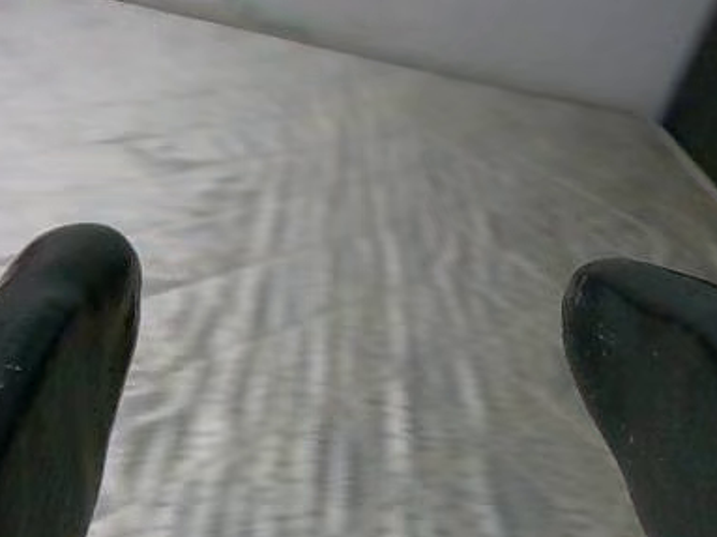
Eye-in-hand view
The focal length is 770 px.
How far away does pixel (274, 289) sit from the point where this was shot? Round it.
74 cm
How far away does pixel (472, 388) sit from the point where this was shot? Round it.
70 cm
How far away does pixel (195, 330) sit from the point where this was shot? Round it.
67 cm
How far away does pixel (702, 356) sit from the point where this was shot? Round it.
8 cm
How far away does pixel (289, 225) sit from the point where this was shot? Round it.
85 cm
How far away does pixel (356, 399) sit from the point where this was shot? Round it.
65 cm
